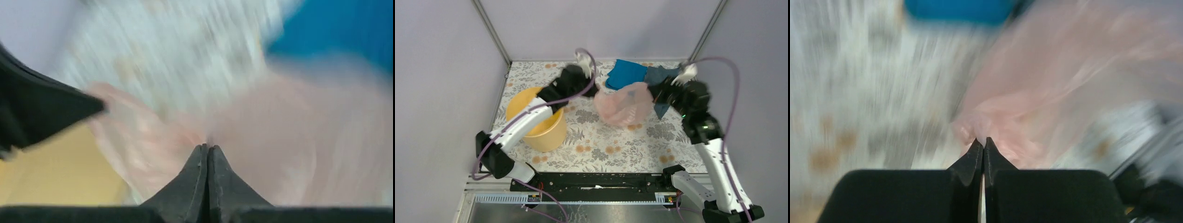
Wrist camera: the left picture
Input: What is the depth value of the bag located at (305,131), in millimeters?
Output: 465 mm
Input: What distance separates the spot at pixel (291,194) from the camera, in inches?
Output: 17.1 in
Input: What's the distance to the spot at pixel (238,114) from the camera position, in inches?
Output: 21.0 in
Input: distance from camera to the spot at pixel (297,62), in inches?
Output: 20.3 in
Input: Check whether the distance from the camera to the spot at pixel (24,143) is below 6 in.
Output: no
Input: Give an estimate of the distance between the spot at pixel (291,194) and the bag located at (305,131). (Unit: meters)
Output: 0.097 m
